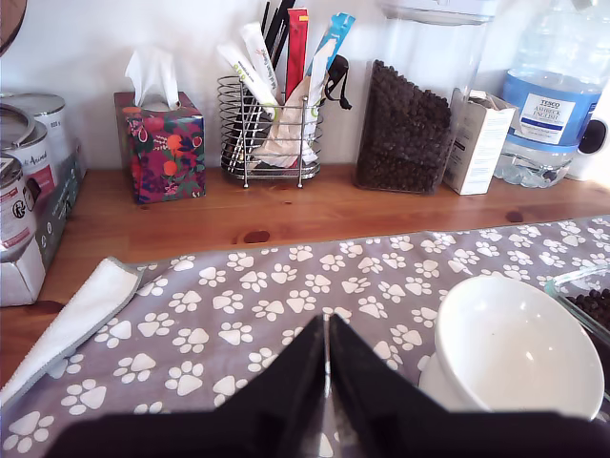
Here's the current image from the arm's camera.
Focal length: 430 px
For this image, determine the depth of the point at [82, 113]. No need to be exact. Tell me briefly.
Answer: Looks like 62 cm.
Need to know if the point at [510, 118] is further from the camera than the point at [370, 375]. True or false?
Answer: True.
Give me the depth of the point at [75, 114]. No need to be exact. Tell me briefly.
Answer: Approximately 62 cm.
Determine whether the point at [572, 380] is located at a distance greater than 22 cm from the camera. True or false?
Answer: True.
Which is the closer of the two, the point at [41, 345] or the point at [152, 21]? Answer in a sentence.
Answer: I'd say the point at [41, 345].
